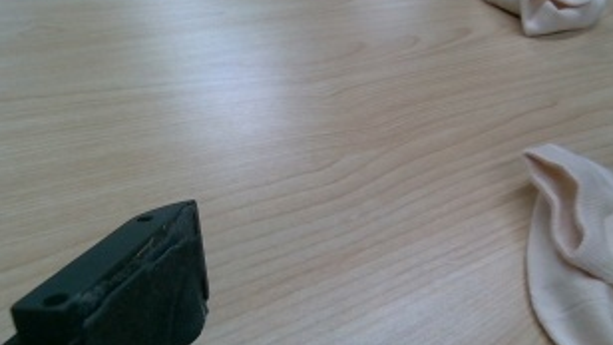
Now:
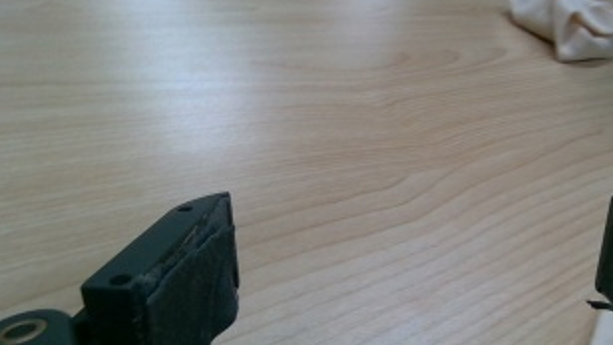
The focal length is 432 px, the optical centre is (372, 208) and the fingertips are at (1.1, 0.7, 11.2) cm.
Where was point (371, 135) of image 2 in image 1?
[313, 123]
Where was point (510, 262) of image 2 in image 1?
[427, 230]
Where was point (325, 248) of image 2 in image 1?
[252, 223]
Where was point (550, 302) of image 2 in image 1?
[462, 264]
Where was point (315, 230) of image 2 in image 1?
[246, 209]
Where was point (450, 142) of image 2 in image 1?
[391, 124]
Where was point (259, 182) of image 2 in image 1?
[205, 170]
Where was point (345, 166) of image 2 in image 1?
[283, 152]
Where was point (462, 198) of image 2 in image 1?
[392, 175]
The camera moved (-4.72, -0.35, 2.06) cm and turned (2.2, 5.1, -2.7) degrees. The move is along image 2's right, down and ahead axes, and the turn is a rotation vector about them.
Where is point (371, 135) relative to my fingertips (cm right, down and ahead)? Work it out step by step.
Same point in image 1: (313, 123)
Lens distortion: small
Without the rotation = (313, 123) rotated by (-2.2, -5.1, 2.7) degrees = (278, 135)
Parallax in x = 278 - 371 = -93 px
Pixels from centre = 278 - 372 = -94 px
Depth = (focal length * move right - pixels from centre * move ahead) / parallax = (432 * (-4.72) - (-94) * 2.06) / (-93) = (-2039.04 - (-193.64)) / (-93) = -1845.4 / (-93) = 19.8 cm
Right of the camera = (x - centre x) * depth / focal length = (371 - 372) * 19.8 / 432 = 0.0 cm
Down from the camera = (y - centre y) * depth / focal length = (135 - 208) * 19.8 / 432 = -3.3 cm
From the fingertips = (right, down, depth) - fingertips = (0.0, -3.3, 19.8) - (1.1, 0.7, 11.2) = (-1.1, -4.0, 8.6) cm
Between the fingers? no
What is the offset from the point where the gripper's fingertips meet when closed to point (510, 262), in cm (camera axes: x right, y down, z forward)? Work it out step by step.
Same point in image 1: (427, 230)
Lens distortion: small
Without the rotation = (427, 230) rotated by (-2.2, -5.1, 2.7) degrees = (387, 248)
Parallax in x = 387 - 510 = -123 px
Pixels from centre = 387 - 372 = 15 px
Depth = (focal length * move right - pixels from centre * move ahead) / parallax = (432 * (-4.72) - 15 * 2.06) / (-123) = (-2039.04 - 30.9) / (-123) = -2069.94 / (-123) = 16.8 cm
Right of the camera = (x - centre x) * depth / focal length = (510 - 372) * 16.8 / 432 = 5.4 cm
Down from the camera = (y - centre y) * depth / focal length = (262 - 208) * 16.8 / 432 = 2.1 cm
From the fingertips = (right, down, depth) - fingertips = (5.4, 2.1, 16.8) - (1.1, 0.7, 11.2) = (4.3, 1.4, 5.6) cm
Between the fingers? no
